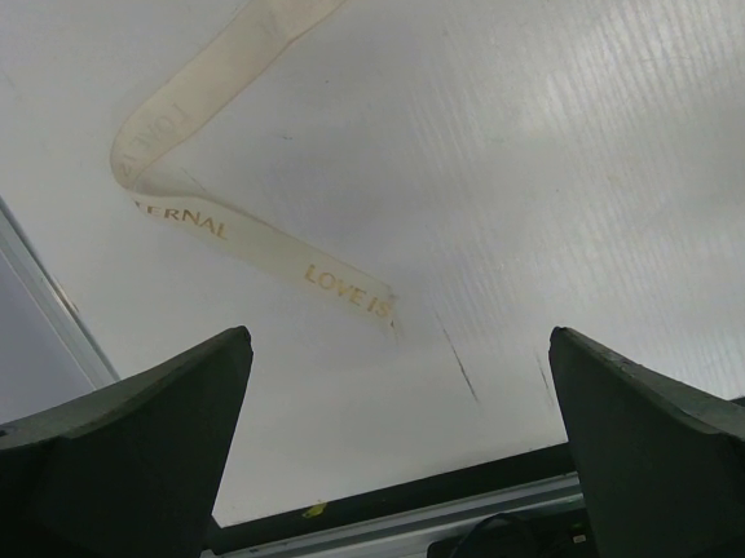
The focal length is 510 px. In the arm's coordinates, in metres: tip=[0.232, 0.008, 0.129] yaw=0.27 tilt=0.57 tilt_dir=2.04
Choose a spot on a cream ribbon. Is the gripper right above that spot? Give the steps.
Cream ribbon: pixel (290, 7)
Where the gripper would land: (430, 241)
Gap right in the picture ≈ -0.064 m
Gap up in the picture ≈ 0.109 m
Picture right, in the arm's axes = (cos(yaw), sin(yaw)) = (cos(0.27), sin(0.27)) = (0.964, 0.267)
Picture up, in the arm's axes = (-sin(yaw), cos(yaw)) = (-0.267, 0.964)
Move = gap right · picture right + gap up · picture up = -0.064 · (0.964, 0.267) + 0.109 · (-0.267, 0.964) = (-0.091, 0.088) m
Target = tip + move = (0.232, 0.008) + (-0.091, 0.088) = (0.141, 0.096) m
Distance to move = √((-0.091)² + 0.088²) = 0.127 m
Lined up (within 0.02 m)? 0.127 ≥ 0.02, so no
